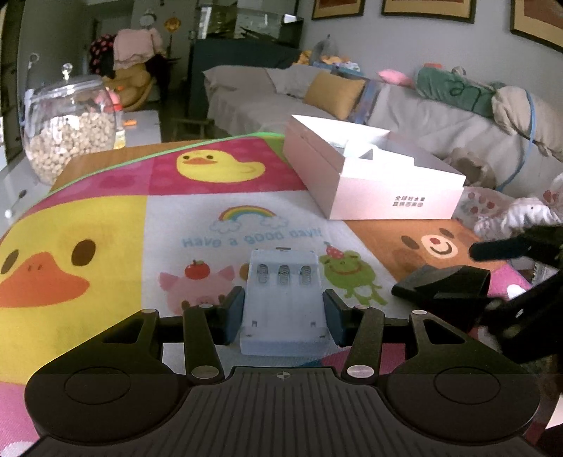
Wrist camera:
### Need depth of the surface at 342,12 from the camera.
Looks like 146.5 cm.

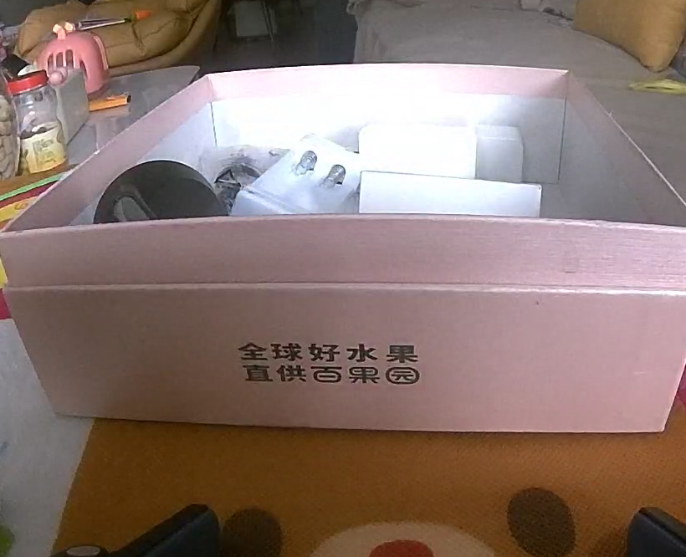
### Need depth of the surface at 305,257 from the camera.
Looks like 15.2 cm.

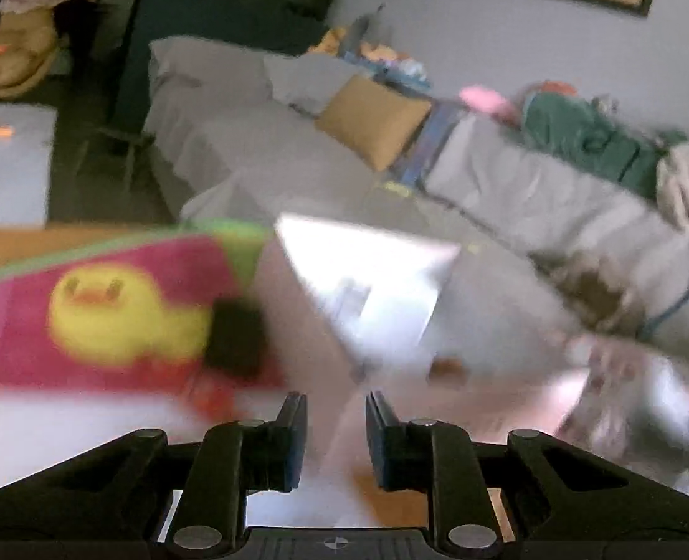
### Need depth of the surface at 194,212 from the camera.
Looks like 103.6 cm.

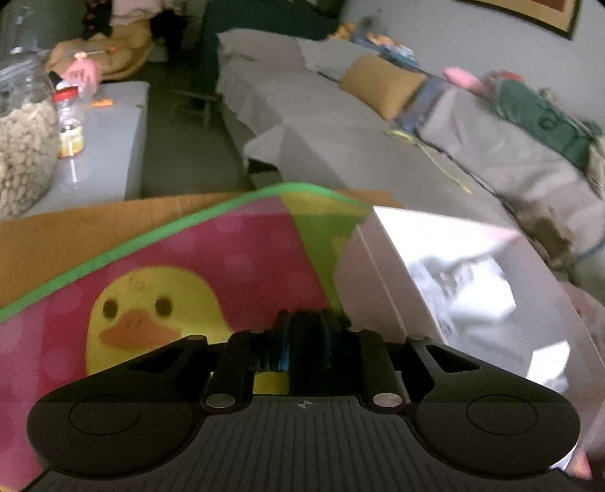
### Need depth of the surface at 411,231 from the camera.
Looks like 18.1 cm.

